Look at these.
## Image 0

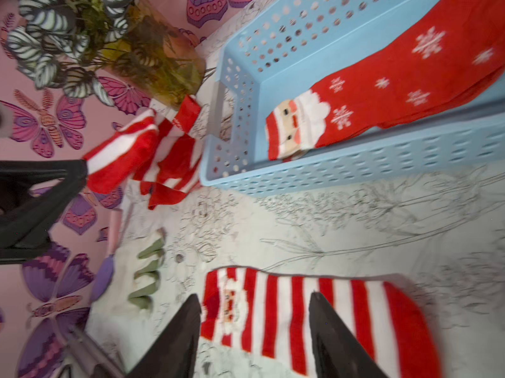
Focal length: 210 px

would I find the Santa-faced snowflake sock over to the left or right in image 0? right
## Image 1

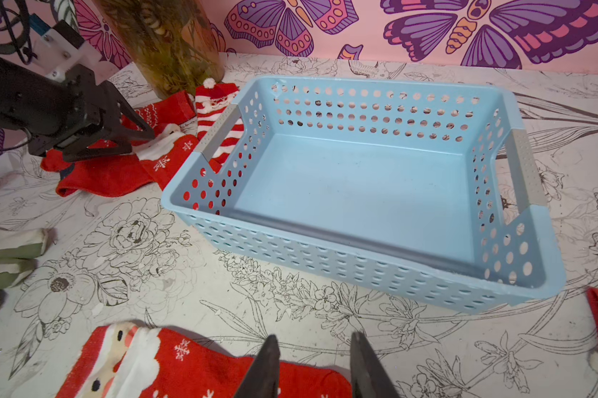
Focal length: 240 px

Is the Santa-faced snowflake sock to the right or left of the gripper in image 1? left
